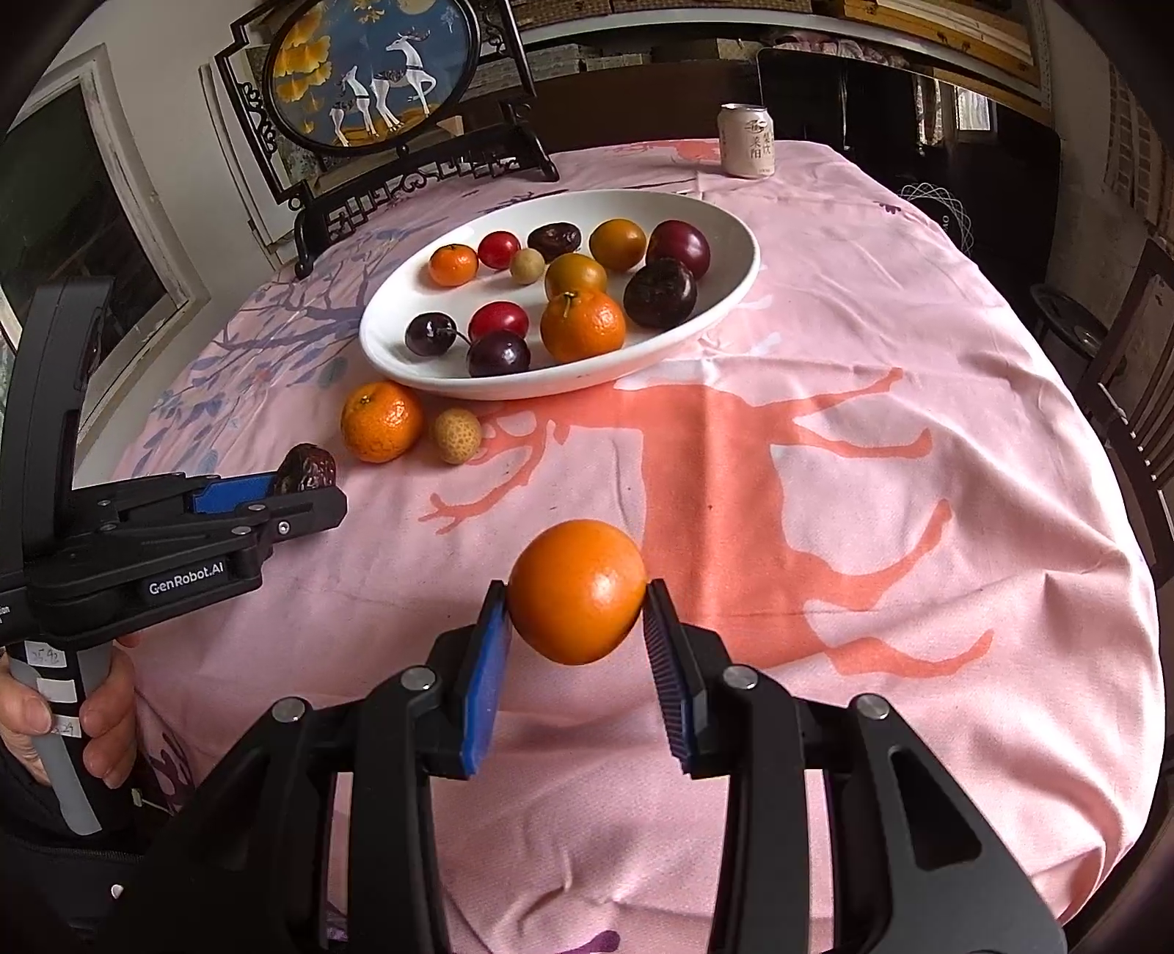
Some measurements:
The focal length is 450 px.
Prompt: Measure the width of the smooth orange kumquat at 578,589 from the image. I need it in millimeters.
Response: Close to 34 mm.

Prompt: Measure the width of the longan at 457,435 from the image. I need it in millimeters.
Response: Close to 23 mm.

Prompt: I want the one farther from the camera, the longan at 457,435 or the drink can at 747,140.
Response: The drink can, it's more distant.

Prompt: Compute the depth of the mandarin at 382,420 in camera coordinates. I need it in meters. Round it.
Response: Close to 0.20 m.

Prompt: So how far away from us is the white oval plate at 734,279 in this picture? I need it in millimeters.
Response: About 218 mm from the camera.

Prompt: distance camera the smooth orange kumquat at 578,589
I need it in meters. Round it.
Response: The smooth orange kumquat at 578,589 sits about 0.11 m away.

